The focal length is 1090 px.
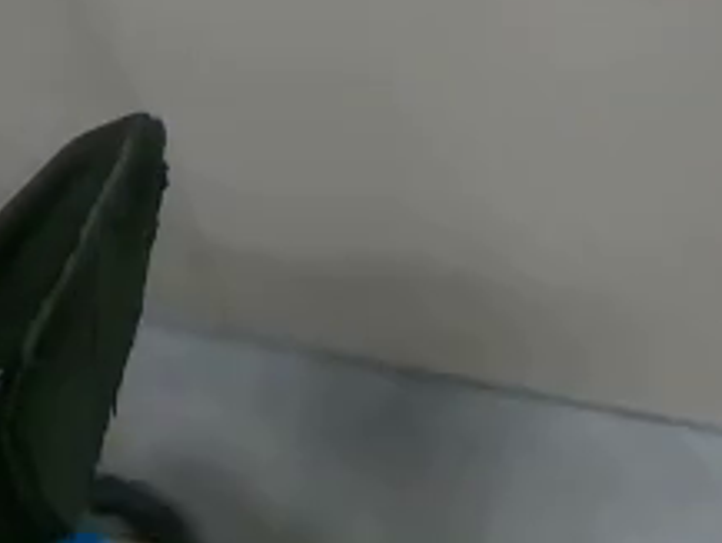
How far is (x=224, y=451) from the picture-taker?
84.8cm

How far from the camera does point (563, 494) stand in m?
0.792

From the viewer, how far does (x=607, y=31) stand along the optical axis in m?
0.487

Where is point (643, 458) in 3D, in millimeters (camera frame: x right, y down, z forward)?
(209, 138, 793)

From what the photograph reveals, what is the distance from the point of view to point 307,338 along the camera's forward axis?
2.866 ft

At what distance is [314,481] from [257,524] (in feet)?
0.164

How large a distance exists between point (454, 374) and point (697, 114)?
1.243 feet

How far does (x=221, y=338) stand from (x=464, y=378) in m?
0.199

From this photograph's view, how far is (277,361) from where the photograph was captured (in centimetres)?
87.7

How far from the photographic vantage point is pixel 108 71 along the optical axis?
2.081 ft

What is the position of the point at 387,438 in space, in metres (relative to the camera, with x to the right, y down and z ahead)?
(0.021, 0.125, 0.833)

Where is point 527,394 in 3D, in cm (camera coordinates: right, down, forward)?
(12.8, 9.4, 83.1)

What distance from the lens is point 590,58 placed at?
50.5cm

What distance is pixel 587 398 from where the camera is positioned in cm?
82.0

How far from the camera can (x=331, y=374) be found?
0.864 metres
